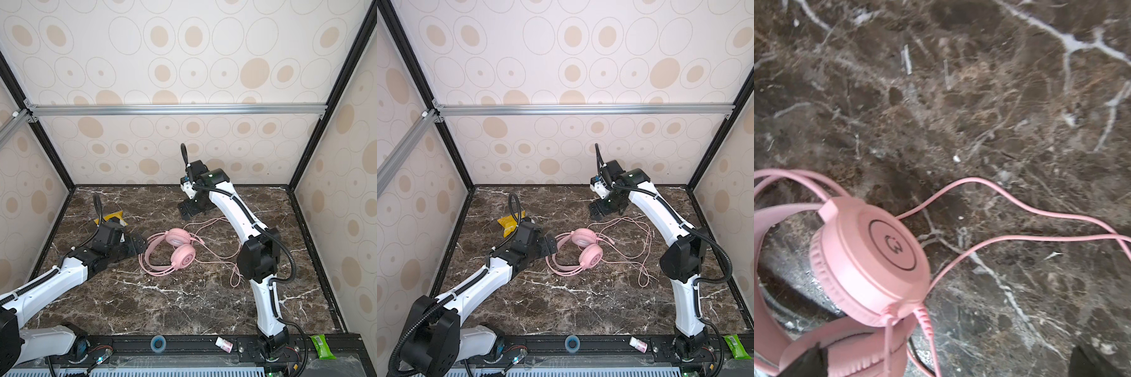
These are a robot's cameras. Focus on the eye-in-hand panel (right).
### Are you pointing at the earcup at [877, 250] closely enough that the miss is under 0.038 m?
no

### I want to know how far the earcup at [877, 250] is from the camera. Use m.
0.191

